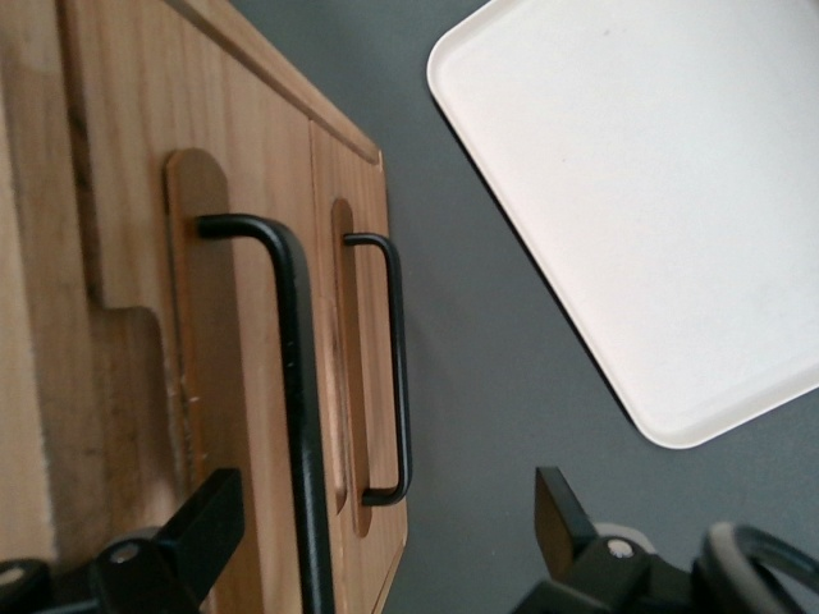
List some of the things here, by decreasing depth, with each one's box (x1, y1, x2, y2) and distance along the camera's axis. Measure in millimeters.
white tray: [427, 0, 819, 448], 377 mm
wooden cabinet: [0, 0, 406, 614], 130 mm

